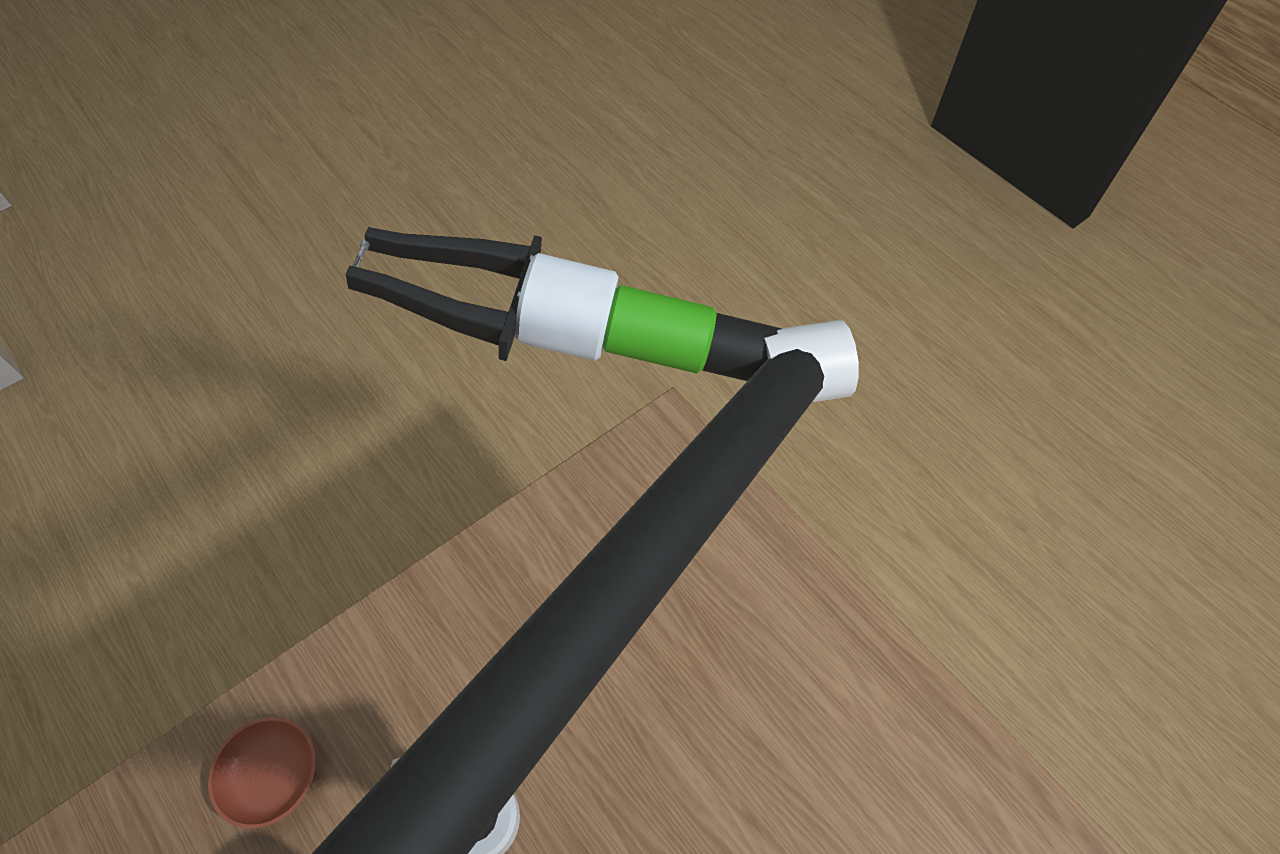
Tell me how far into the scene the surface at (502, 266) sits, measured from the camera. 62.8 cm
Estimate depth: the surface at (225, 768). 77.9 cm
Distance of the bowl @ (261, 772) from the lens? 78.4 cm
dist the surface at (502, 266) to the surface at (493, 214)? 157.6 cm
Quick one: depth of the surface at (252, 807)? 76.8 cm
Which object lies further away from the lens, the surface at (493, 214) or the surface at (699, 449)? the surface at (493, 214)
